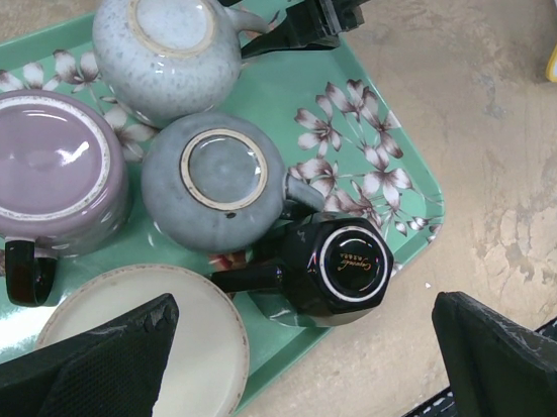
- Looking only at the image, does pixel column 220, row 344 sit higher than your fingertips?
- no
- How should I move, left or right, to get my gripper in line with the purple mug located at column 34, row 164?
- left
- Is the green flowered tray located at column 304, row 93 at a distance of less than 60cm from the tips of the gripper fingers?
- yes
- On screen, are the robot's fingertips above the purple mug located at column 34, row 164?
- no
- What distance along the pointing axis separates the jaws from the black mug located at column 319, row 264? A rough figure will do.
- roughly 8cm
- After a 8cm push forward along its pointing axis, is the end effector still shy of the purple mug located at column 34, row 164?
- yes
